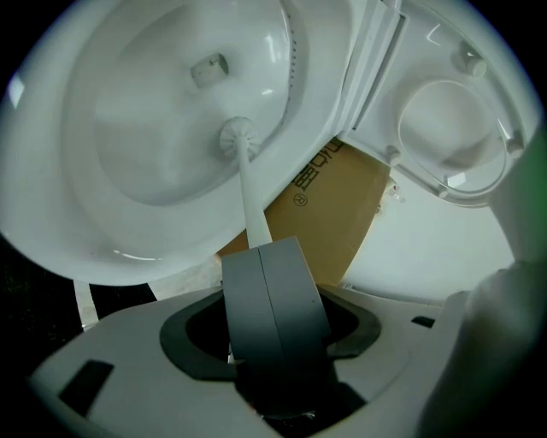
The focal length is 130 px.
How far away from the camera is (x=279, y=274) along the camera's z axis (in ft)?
0.292

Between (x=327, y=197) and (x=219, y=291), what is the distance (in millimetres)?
322

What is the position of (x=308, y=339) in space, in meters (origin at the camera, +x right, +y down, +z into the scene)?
(0.020, 0.070, 0.059)

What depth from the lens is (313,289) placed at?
7.9 centimetres

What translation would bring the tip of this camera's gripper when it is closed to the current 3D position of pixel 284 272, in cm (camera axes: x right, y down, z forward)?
(0.0, -1.6, -2.0)

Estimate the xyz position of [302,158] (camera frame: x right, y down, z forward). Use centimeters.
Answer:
(6.5, -13.8, 26.6)

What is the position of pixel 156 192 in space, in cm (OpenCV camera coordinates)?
(-20.1, -5.0, 17.4)

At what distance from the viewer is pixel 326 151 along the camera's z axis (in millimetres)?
362

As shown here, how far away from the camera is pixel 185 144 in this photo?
0.201 metres

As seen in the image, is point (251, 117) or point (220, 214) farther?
point (251, 117)

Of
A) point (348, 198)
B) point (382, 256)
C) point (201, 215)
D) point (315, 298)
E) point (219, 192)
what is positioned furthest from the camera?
point (382, 256)

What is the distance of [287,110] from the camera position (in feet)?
0.874

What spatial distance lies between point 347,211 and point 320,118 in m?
0.240

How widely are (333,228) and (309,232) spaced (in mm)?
64

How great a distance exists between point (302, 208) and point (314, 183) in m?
0.083

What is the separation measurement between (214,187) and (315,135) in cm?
24.8

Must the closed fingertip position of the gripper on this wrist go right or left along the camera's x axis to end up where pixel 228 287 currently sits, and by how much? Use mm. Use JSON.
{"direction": "left", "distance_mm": 41}

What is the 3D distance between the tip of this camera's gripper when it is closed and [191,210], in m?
0.163

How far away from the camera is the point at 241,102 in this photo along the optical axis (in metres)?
0.231

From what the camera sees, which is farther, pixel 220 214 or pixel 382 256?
pixel 382 256

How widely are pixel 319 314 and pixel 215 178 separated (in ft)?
0.899

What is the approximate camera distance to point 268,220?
30.9cm

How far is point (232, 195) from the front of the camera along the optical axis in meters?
0.218

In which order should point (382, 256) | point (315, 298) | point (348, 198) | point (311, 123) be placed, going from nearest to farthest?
1. point (315, 298)
2. point (311, 123)
3. point (348, 198)
4. point (382, 256)

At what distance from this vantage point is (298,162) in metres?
0.262

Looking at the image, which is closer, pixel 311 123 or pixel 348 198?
pixel 311 123

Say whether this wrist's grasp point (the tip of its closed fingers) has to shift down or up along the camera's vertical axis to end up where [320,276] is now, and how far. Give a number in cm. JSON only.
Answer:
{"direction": "down", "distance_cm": 7.6}
